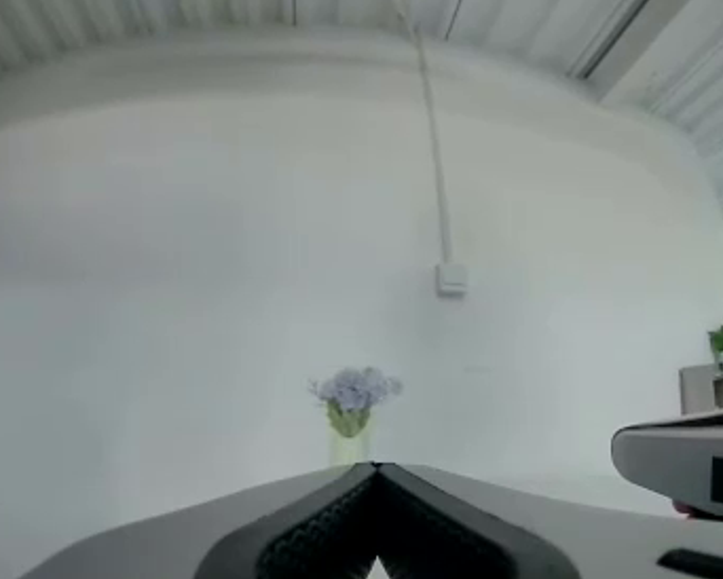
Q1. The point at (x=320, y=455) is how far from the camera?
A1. Around 74.6 centimeters

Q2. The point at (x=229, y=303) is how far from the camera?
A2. Around 83.3 centimeters

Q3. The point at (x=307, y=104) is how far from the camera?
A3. Around 106.1 centimeters

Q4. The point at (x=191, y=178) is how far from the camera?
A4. Around 93.1 centimeters

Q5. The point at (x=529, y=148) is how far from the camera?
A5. Around 111.9 centimeters

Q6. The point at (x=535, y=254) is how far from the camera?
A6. Around 97.9 centimeters

